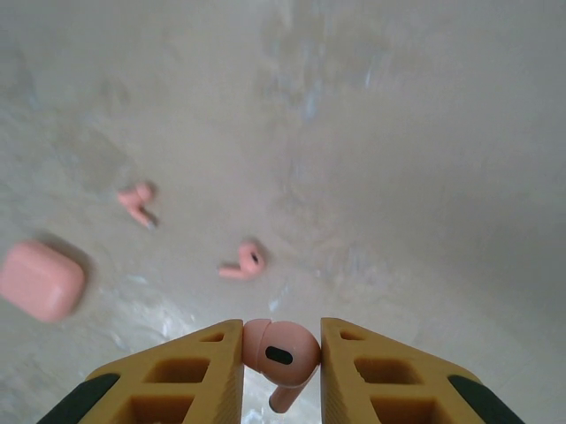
Input: Judging from the image, how far is the surface at (72, 317) from the surface at (170, 68)? (in centimetres)
Output: 19.6 cm
Input: Need to know the nearer one: the surface at (72, 317) or the surface at (539, 228).
Output: The surface at (539, 228)
Input: How far apart are the surface at (539, 228) and the surface at (248, 350) in real space, point to point? (in centimetres)
Output: 19.8 cm
Input: Guess how far the surface at (270, 94) is from the lens. (in centimetres)
Output: 24.0 cm
